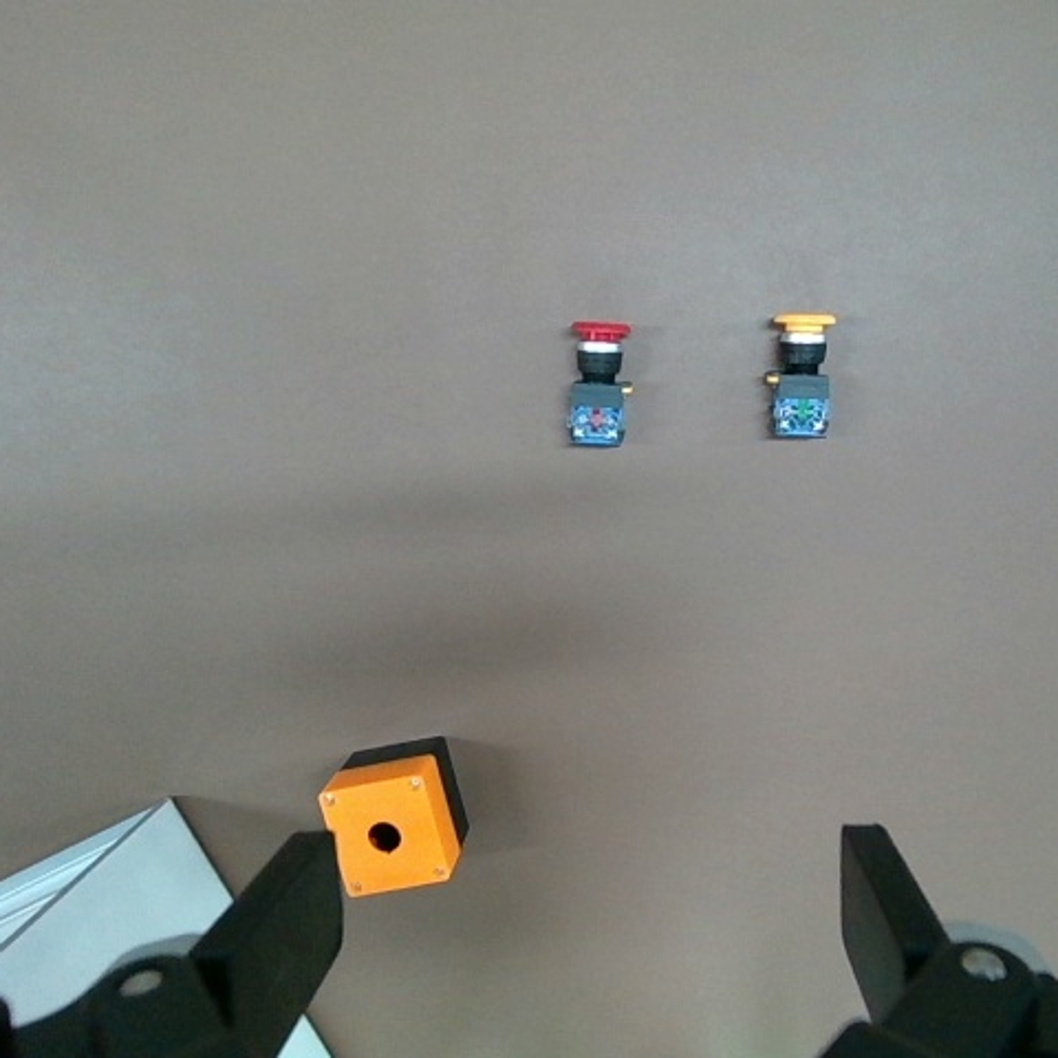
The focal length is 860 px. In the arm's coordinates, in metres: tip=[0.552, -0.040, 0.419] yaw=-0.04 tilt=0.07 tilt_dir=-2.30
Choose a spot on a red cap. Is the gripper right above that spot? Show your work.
Red cap: pixel (589, 329)
Where the gripper would land: (650, 516)
Offset right in the picture ≈ -0.036 m
Offset up in the picture ≈ 0.123 m
Picture right, in the arm's axes = (cos(yaw), sin(yaw)) = (cos(-0.04), sin(-0.04)) = (0.999, -0.040)
Picture up, in the arm's axes = (-sin(yaw), cos(yaw)) = (0.040, 0.999)
Move = offset right × picture right + offset up × picture up = -0.036 × (0.999, -0.040) + 0.123 × (0.040, 0.999) = (-0.031, 0.124) m
Target = tip + move = (0.552, -0.040) + (-0.031, 0.124) = (0.521, 0.084) m
Distance to move = √((-0.031)² + 0.124²) = 0.128 m
Lined up (within 0.02 m)? 0.128 ≥ 0.02, so no
